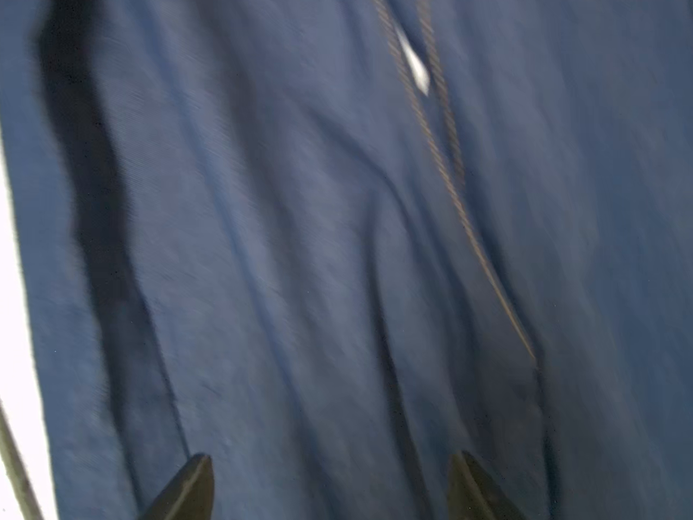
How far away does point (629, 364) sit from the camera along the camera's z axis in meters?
0.190

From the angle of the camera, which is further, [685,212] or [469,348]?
[685,212]

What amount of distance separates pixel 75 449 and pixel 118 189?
9.4cm

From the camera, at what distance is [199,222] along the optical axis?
0.141 metres

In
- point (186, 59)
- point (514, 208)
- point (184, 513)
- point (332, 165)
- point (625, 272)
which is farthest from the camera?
point (625, 272)

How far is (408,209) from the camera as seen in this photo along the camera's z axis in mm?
153

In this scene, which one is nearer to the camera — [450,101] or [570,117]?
[450,101]

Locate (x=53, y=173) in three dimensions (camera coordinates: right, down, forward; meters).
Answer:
(-0.106, -0.029, 0.127)

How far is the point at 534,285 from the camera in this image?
17.1 centimetres

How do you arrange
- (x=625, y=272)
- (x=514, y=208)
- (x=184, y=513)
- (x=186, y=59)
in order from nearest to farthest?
(x=184, y=513) → (x=186, y=59) → (x=514, y=208) → (x=625, y=272)

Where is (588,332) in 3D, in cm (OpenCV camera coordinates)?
(11.7, 3.3, 18.4)

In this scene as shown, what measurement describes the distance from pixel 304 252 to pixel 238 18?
0.293 feet

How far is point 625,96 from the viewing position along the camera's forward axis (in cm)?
19.2

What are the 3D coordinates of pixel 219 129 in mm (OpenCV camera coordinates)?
(-43, -42, 123)

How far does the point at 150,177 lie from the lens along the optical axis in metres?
0.141

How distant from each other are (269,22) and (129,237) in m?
0.098

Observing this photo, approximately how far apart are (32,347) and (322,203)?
12.0 cm

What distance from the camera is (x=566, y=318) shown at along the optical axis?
0.179 meters

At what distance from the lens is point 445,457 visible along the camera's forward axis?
162 millimetres

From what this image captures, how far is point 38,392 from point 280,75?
0.154 meters

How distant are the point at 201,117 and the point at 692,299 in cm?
25.0

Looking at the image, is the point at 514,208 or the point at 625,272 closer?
the point at 514,208

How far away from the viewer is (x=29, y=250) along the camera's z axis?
128 millimetres
